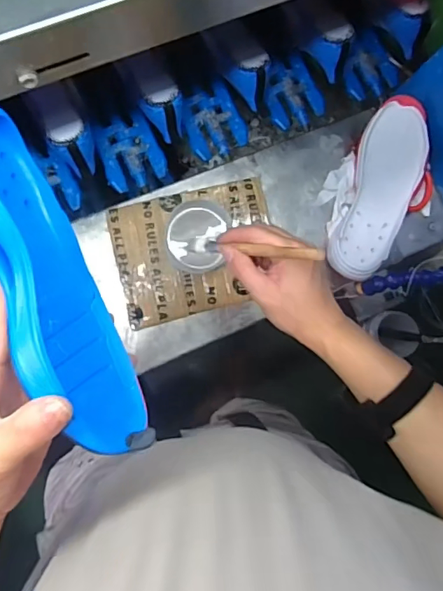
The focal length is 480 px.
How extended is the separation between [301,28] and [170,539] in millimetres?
767

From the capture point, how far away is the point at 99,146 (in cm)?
75.6

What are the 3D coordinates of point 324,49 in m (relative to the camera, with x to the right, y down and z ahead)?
(0.163, -0.390, 0.730)

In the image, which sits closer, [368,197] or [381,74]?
[368,197]

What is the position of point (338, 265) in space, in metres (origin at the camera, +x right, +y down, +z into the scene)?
(0.171, -0.048, 0.725)

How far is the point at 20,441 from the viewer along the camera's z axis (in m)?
0.287

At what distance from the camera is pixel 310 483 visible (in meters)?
0.387

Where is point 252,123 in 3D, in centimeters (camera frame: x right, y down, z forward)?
(5.8, -32.8, 88.5)

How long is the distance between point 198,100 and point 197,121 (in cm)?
3.5

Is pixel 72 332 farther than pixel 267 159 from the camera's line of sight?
No

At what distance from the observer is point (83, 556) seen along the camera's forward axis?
1.138 feet

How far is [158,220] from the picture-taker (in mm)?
711

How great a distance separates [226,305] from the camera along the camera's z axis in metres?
0.717

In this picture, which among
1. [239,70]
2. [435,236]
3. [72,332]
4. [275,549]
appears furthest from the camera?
[435,236]

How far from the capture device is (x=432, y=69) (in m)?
0.686

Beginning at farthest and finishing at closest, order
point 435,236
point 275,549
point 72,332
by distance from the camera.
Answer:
point 435,236
point 72,332
point 275,549

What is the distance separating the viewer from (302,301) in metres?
0.463

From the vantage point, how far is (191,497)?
363mm

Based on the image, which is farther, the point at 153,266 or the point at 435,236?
the point at 435,236

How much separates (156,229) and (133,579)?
1.591 ft

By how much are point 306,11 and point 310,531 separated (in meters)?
0.751

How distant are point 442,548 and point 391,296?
1.767 ft

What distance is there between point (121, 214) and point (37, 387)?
0.451 meters
